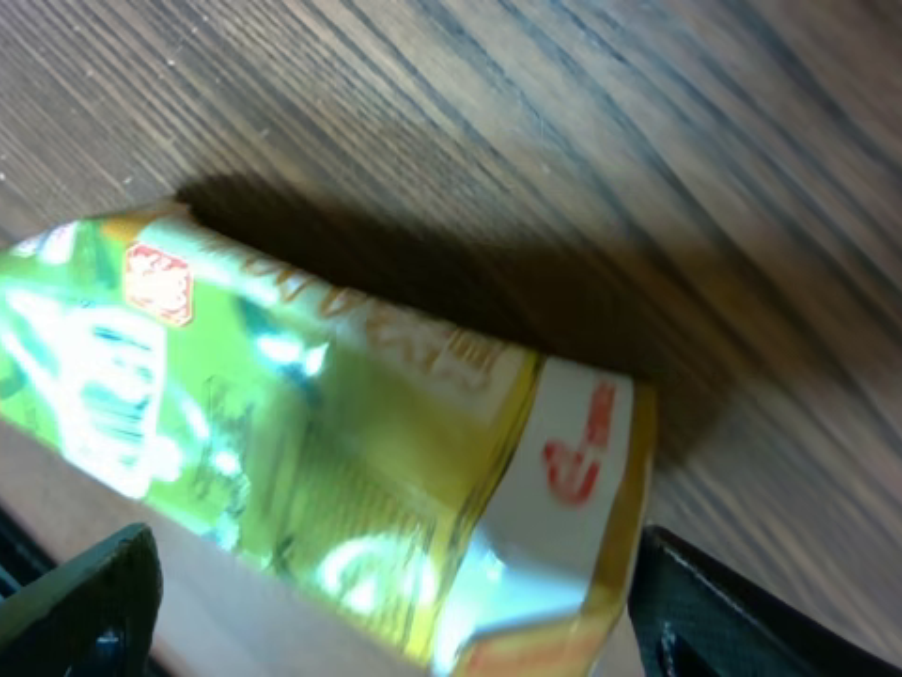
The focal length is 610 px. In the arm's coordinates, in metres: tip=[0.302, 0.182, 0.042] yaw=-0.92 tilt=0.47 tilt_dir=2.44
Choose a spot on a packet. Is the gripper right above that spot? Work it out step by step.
Packet: at (406, 459)
Where the gripper would land: (389, 559)
Offset right in the image ≈ 0.000 m
Offset up in the image ≈ 0.014 m
Image right, in the arm's axes = (cos(yaw), sin(yaw)) = (cos(-0.92), sin(-0.92)) = (0.606, -0.796)
Image up, in the arm's axes = (-sin(yaw), cos(yaw)) = (0.796, 0.606)
Move = offset right · image right + offset up · image up = 0.000 · (0.606, -0.796) + 0.014 · (0.796, 0.606) = (0.011, 0.008) m
Goal = tip + move = (0.302, 0.182) + (0.011, 0.008) = (0.313, 0.190) m
Distance to move = √(0.011² + 0.008²) = 0.014 m
Lined up (within 0.02 m)? 0.014 < 0.02, so yes
